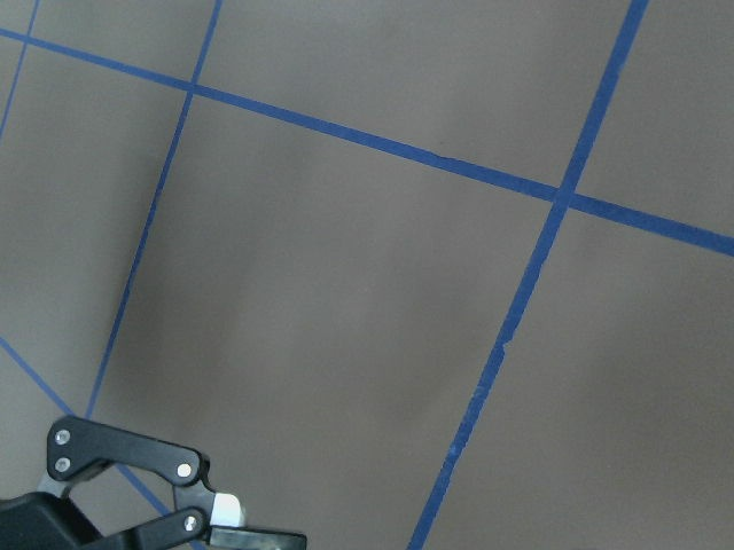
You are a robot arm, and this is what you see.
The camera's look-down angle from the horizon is 57°.
